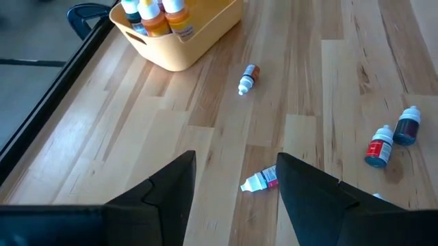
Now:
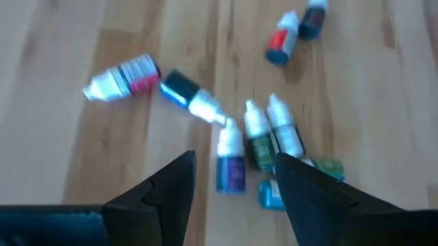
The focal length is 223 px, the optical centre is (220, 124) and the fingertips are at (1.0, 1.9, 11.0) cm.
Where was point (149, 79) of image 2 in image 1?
[279, 180]
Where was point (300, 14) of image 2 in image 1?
[393, 127]
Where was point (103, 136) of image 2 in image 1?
[249, 216]
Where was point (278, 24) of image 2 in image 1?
[374, 137]
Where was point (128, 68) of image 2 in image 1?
[266, 172]
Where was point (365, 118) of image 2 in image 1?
out of view
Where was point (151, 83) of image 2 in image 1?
[279, 183]
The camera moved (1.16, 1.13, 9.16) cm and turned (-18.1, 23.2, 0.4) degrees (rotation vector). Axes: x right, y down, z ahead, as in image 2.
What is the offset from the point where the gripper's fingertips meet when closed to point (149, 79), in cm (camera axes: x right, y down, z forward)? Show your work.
Match in image 1: (279, 180)
Lens distortion: small
Corrected for the turn = (279, 180) rotated by (18.1, -23.2, -0.4) degrees = (186, 107)
Shift in x = 186 - 149 = 37 px
Pixels from centre = 186 - 220 = -34 px
Depth = (focal length * move right - pixels from centre * move ahead) / shift = (223 * 1.16 - (-34) * 9.16) / 37 = (258.68 - (-311.44)) / 37 = 570.12 / 37 = 15.4 cm
Right of the camera = (x - centre x) * depth / focal length = (149 - 220) * 15.4 / 223 = -4.9 cm
Down from the camera = (y - centre y) * depth / focal length = (79 - 124) * 15.4 / 223 = -3.1 cm
From the fingertips = (right, down, depth) - fingertips = (-4.9, -3.1, 15.4) - (1.0, 1.9, 11.0) = (-5.9, -5.0, 4.4) cm
Between the fingers? no
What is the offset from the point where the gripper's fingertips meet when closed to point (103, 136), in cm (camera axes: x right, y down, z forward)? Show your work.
Match in image 1: (249, 216)
Lens distortion: small
Corrected for the turn = (249, 216) rotated by (18.1, -23.2, -0.4) degrees = (158, 142)
Shift in x = 158 - 103 = 55 px
Pixels from centre = 158 - 220 = -62 px
Depth = (focal length * move right - pixels from centre * move ahead) / shift = (223 * 1.16 - (-62) * 9.16) / 55 = (258.68 - (-567.92)) / 55 = 826.6 / 55 = 15.0 cm
Right of the camera = (x - centre x) * depth / focal length = (103 - 220) * 15.0 / 223 = -7.9 cm
Down from the camera = (y - centre y) * depth / focal length = (136 - 124) * 15.0 / 223 = 0.8 cm
From the fingertips = (right, down, depth) - fingertips = (-7.9, 0.8, 15.0) - (1.0, 1.9, 11.0) = (-8.9, -1.1, 4.0) cm
Between the fingers? no
